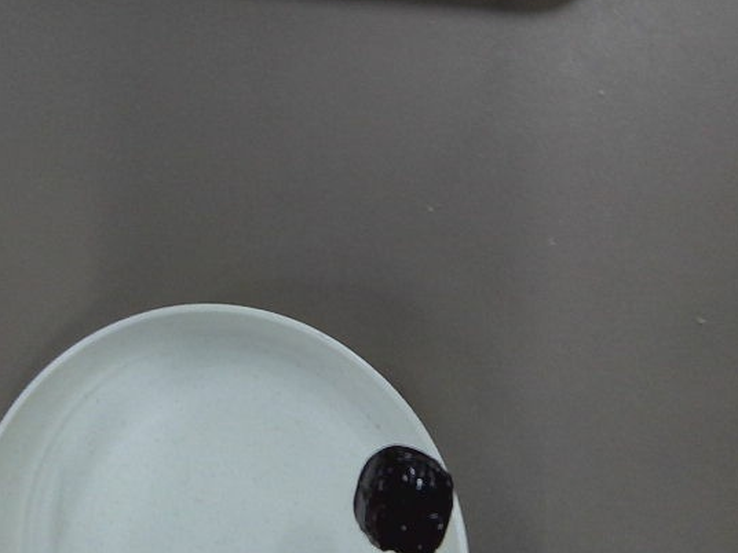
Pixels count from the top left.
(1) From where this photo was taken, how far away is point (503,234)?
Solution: Somewhere near 27.3 centimeters.
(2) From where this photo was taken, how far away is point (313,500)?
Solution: Somewhere near 26.0 centimeters.
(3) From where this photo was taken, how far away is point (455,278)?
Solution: Somewhere near 27.2 centimeters.
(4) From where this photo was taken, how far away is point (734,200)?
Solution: Somewhere near 26.8 centimeters.
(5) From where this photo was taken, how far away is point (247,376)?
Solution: Somewhere near 26.5 centimeters.
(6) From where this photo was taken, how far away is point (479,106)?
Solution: Somewhere near 27.9 centimeters.
